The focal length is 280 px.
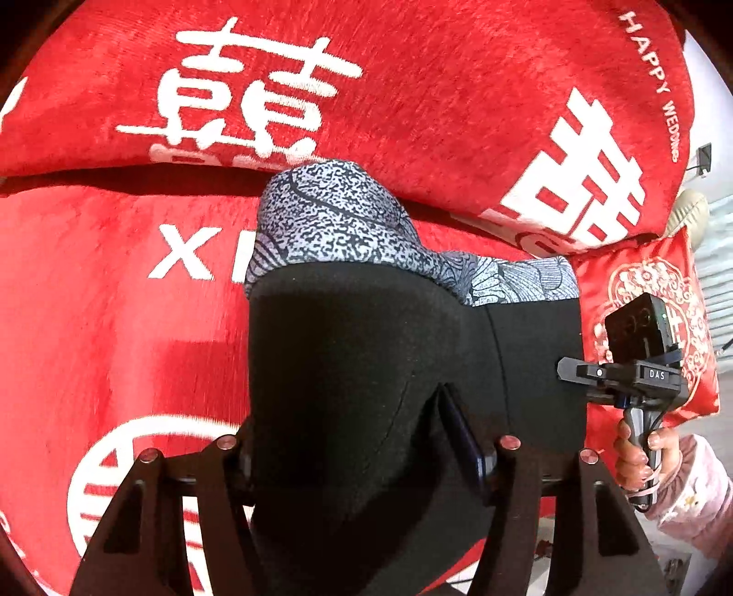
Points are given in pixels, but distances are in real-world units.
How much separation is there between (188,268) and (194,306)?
34 mm

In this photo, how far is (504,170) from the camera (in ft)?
0.810

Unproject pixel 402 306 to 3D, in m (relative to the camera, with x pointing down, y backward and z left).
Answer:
(-0.002, -0.109, -0.014)

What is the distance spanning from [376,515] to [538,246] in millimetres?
538

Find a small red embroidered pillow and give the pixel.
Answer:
[672,263]

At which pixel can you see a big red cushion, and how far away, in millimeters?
[412,92], 171 millimeters

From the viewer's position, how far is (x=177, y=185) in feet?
0.678

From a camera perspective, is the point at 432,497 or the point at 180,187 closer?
the point at 432,497

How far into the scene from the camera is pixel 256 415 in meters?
0.089

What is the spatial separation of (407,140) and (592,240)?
406mm

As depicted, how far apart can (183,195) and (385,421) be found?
10.24 inches

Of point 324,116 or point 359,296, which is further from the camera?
point 324,116

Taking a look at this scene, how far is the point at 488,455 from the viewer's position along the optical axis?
0.238 ft

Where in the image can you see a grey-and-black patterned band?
(339, 215)

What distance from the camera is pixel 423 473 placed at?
0.325 feet

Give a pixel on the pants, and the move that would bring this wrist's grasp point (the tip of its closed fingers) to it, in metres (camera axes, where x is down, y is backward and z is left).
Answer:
[366,348], offset (-0.022, 0.032, 0.000)

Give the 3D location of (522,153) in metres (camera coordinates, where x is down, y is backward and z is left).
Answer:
(-0.167, -0.230, -0.164)

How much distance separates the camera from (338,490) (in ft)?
0.274

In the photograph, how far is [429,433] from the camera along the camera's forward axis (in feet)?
0.349

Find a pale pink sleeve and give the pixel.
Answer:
(691,499)

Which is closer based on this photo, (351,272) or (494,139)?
(351,272)

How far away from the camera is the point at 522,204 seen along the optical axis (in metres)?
0.291
